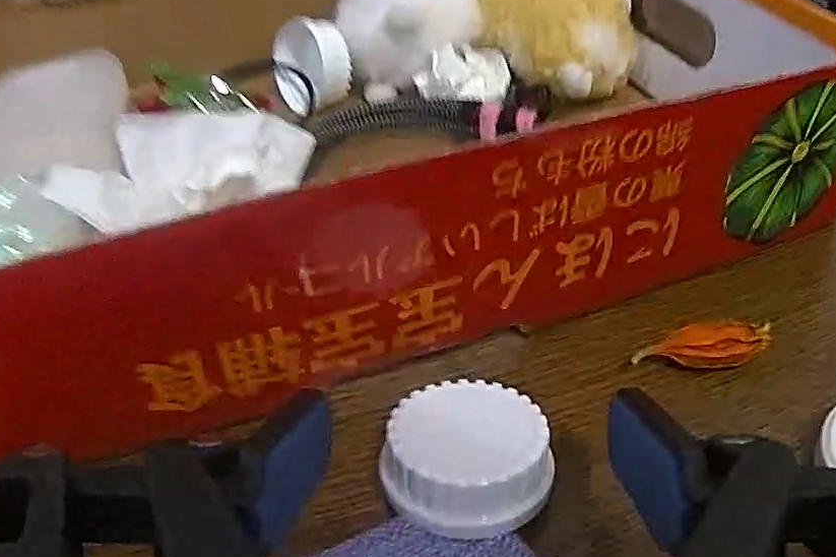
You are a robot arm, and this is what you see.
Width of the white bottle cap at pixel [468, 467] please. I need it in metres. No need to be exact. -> Around 0.04 metres, I'd say.
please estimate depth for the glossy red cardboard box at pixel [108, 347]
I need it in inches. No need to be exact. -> Looks like 6 inches.
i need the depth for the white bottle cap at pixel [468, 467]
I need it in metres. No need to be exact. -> Looks like 0.15 metres.
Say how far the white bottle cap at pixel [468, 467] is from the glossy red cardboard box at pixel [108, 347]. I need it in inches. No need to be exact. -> Somewhere around 3 inches.
